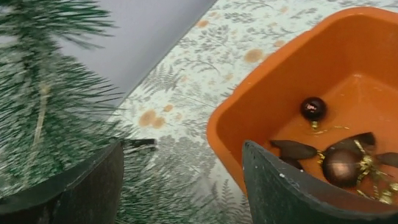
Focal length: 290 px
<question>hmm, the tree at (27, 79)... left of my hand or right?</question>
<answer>left</answer>
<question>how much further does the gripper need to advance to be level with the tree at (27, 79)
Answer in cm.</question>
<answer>2.5</answer>
